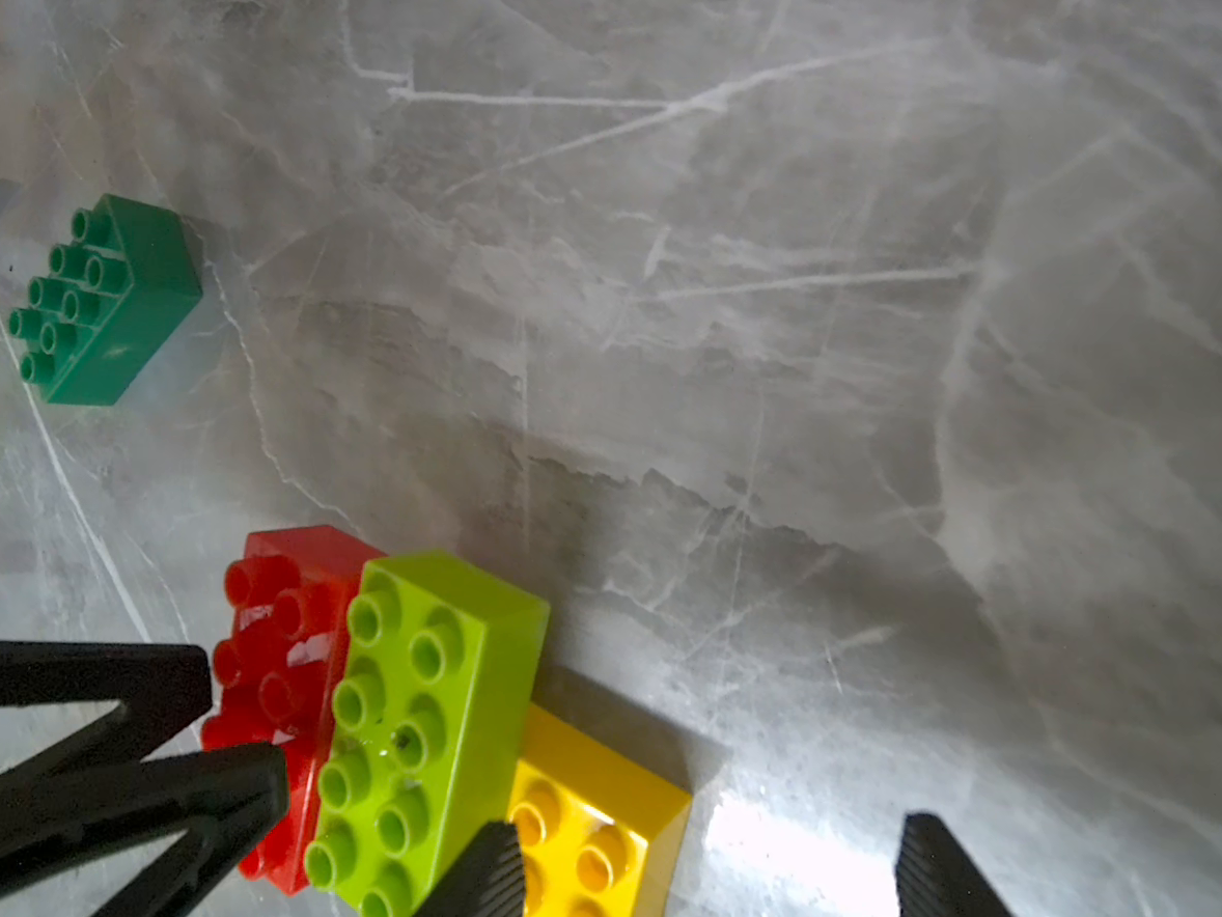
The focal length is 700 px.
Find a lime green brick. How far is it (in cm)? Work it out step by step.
Pixel: (429, 702)
Endpoints: (335, 729), (515, 766)
Apparent size = sqrt((515 - 335)**2 + (766 - 729)**2) = 184 px
Real size ~ 3.4 cm
Depth = focal length * real size / apparent size = 700 * 3.4 / 184 = 12.9 cm
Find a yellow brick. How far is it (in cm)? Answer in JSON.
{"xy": [595, 810], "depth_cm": 13.5}
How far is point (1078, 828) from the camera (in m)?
0.12
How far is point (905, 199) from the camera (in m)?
0.13
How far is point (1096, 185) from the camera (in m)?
0.12
